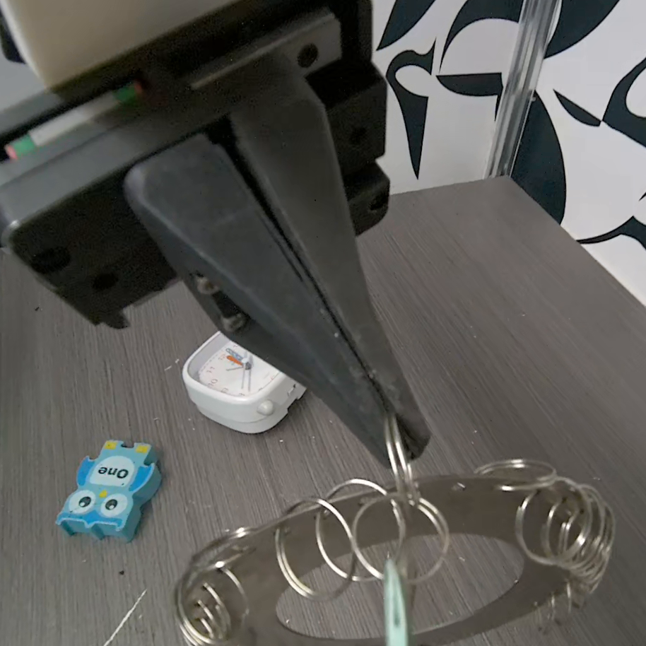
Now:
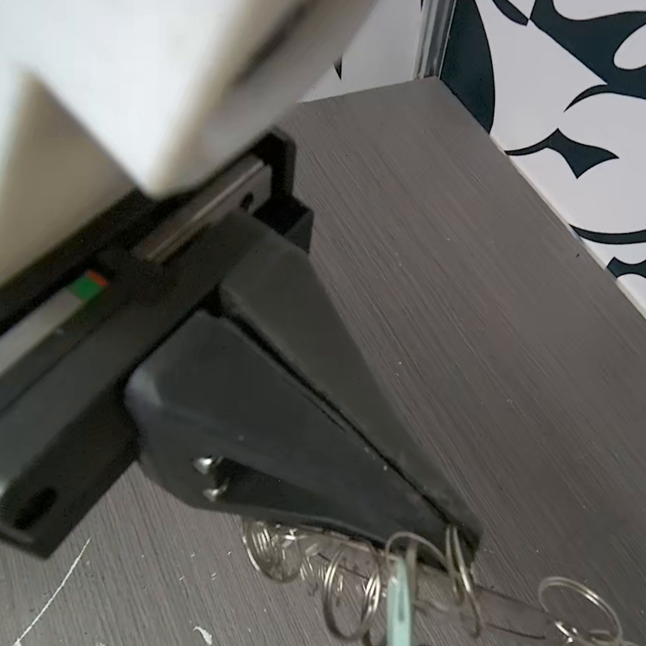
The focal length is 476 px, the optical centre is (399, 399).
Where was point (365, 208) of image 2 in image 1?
[440, 285]
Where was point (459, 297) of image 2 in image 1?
[536, 370]
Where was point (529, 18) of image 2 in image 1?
[601, 120]
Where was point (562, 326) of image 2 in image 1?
out of view
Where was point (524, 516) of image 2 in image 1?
[620, 611]
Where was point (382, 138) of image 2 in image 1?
[457, 226]
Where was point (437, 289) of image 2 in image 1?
[513, 361]
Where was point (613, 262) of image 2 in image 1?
out of view
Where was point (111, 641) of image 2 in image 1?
out of view
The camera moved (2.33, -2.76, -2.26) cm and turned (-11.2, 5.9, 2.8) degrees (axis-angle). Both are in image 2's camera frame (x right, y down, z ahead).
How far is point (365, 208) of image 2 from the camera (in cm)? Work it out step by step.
Same point in image 1: (440, 285)
Lens distortion: small, but non-square pixels can throw off triangulation
Depth ≈ 55.4 cm
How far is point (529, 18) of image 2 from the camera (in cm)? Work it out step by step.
Same point in image 1: (601, 120)
Lens distortion: small, but non-square pixels can throw off triangulation
Depth ≈ 58.3 cm
